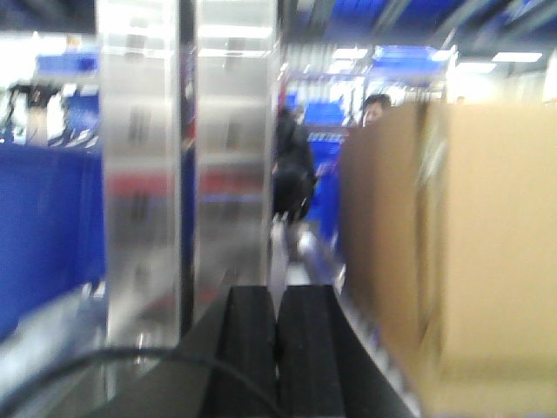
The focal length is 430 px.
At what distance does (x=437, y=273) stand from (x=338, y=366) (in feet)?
0.606

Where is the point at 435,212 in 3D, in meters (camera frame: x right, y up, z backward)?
(0.097, -0.013, -0.253)

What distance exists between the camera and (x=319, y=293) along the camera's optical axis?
0.107m

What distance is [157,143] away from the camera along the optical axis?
0.852 feet

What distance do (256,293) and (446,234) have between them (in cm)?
16.6

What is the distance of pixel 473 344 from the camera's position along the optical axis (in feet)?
0.847

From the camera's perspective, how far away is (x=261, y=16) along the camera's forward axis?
0.252 metres

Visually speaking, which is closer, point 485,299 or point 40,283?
point 485,299

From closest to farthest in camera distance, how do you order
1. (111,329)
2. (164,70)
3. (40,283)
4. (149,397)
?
(149,397) < (164,70) < (111,329) < (40,283)

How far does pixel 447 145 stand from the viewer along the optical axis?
0.846 feet

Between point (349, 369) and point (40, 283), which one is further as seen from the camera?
point (40, 283)

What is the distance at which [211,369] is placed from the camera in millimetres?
79

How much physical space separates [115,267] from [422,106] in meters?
0.234

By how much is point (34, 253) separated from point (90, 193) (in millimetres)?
81

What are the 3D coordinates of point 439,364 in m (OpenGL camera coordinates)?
(0.106, -0.109, -0.270)

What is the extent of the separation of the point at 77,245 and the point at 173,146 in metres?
0.228

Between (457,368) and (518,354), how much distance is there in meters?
0.040

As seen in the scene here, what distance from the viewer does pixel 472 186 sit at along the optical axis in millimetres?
264

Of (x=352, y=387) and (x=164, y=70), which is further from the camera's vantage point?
(x=164, y=70)

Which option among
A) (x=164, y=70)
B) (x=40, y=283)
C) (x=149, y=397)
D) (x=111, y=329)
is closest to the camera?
(x=149, y=397)

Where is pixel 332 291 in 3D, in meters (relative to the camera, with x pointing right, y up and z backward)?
(0.016, -0.026, -0.109)

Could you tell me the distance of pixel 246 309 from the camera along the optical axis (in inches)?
4.04

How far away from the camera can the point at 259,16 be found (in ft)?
0.828
